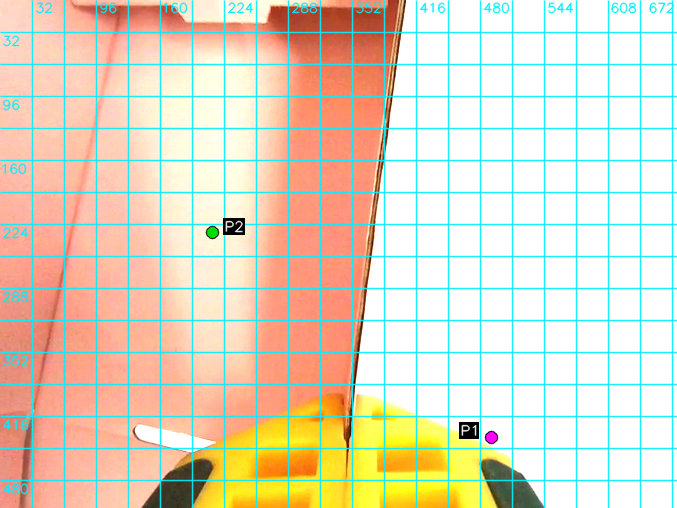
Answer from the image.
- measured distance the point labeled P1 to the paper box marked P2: 0.594 metres
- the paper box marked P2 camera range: 0.118 metres
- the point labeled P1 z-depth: 0.585 metres
